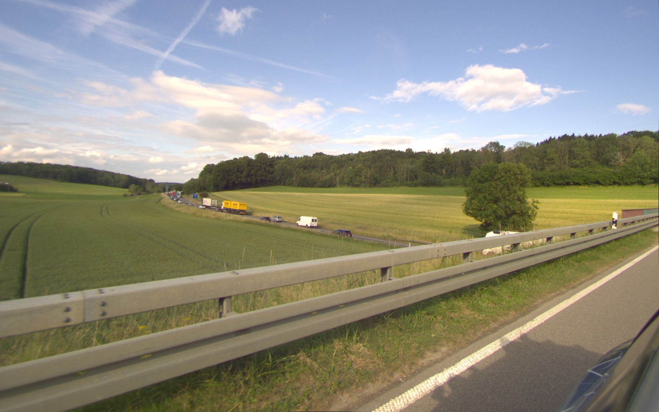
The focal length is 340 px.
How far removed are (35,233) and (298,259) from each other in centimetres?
3884

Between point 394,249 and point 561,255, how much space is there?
130ft

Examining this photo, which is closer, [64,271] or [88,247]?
[64,271]

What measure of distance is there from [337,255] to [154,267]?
18735 millimetres

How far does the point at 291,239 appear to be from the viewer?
5280 centimetres

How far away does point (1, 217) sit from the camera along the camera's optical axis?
71.8 meters

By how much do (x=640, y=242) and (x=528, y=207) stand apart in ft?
146

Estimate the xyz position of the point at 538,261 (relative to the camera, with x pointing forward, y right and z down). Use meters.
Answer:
(6.34, 3.97, 1.06)

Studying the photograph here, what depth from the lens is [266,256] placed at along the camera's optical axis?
38691mm

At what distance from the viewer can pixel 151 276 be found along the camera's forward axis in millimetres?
27922

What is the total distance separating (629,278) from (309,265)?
90.3 ft

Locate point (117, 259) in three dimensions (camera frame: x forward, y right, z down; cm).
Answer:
(3411, -2075, 554)

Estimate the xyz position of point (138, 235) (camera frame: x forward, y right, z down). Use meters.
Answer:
(51.38, -28.13, 4.86)

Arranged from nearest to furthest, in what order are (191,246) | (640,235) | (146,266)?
(640,235) → (146,266) → (191,246)

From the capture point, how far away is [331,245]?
46.9 m

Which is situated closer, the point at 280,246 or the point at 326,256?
the point at 326,256

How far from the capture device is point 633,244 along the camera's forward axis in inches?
478

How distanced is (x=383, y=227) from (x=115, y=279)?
55157 millimetres

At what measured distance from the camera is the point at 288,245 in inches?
1832

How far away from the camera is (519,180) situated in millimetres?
53488

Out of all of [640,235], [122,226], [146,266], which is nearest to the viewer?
[640,235]

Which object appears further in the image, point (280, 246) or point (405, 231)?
point (405, 231)

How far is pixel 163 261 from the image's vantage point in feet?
114
